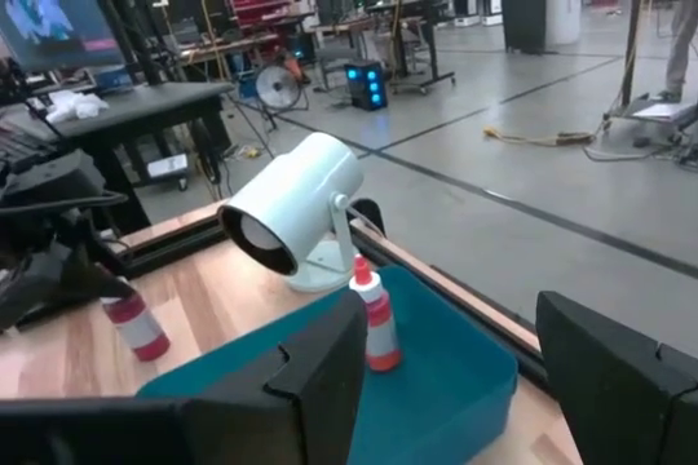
What side-to-side motion aligns the claw with the white cylinder at column 279, row 206, in mm? No need to be exact. Answer in JSON. Use signs: + is right. -> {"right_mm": -151}
The placed bottle at column 383, row 355: nearer than 210 millimeters to the end effector's fingertips? Answer in JSON. -> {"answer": false}
How far back from the lens is the white cylinder at column 279, row 206, in mm? No need to be exact. Answer in JSON. -> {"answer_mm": 440}
